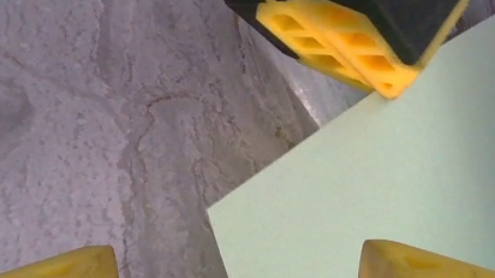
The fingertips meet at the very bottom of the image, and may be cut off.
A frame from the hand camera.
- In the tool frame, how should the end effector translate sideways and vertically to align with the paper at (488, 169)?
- Right: 9.7 centimeters and down: 3.3 centimeters.
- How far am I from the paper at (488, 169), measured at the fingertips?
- 13.0 centimeters.
